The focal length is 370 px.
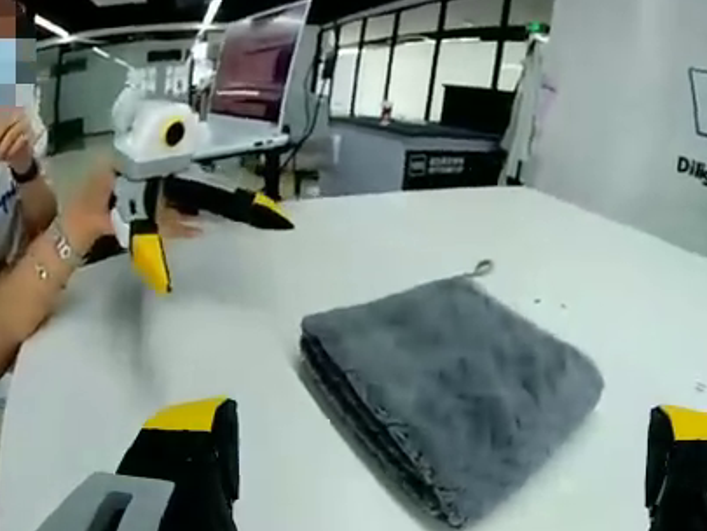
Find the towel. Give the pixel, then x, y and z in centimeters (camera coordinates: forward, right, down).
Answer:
(451,390), at (23.0, 6.2, 8.4)

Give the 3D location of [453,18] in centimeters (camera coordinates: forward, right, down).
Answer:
(359.5, 105.2, -296.4)

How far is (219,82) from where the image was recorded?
72.8 cm

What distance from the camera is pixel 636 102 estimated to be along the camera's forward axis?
173.9 centimetres

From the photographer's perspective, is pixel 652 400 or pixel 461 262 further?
pixel 461 262

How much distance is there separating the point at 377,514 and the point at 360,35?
20.780 feet

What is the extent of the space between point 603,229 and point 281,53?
0.78m

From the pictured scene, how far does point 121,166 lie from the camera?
284 mm

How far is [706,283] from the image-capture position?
0.46 meters

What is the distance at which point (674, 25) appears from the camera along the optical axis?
1.31m

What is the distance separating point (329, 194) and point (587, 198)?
6.602ft

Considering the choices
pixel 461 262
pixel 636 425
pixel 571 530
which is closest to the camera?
pixel 571 530

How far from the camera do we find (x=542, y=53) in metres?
2.04

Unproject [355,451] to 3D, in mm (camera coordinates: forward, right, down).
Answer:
(227, -4, 124)

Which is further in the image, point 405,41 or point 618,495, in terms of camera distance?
point 405,41

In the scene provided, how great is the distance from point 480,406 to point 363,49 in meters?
6.08

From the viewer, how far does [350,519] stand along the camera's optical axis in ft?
0.59

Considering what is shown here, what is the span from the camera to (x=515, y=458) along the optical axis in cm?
18.8
